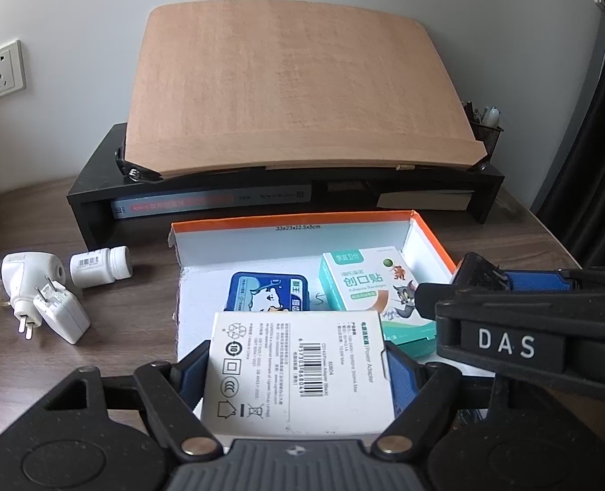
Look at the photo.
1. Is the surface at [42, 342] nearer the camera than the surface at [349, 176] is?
yes
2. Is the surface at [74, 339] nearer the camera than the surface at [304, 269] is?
yes
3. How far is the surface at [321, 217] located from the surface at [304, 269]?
approx 49 mm
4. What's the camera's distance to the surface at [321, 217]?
286 mm from the camera.
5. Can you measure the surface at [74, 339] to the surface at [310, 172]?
About 247 mm.
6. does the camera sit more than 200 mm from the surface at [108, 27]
yes
